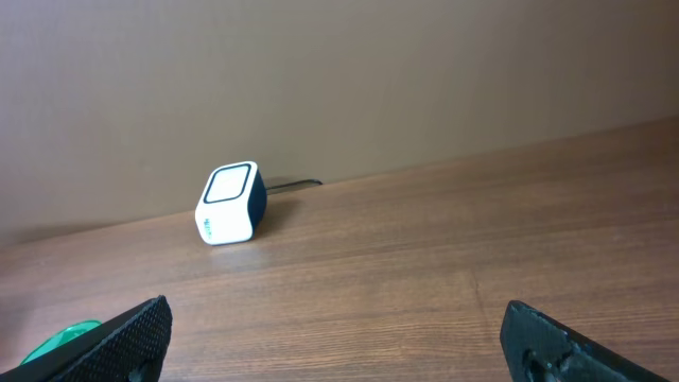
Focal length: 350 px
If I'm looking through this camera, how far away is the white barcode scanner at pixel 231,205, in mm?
about 510 millimetres
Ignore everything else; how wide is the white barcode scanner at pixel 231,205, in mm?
about 115 millimetres
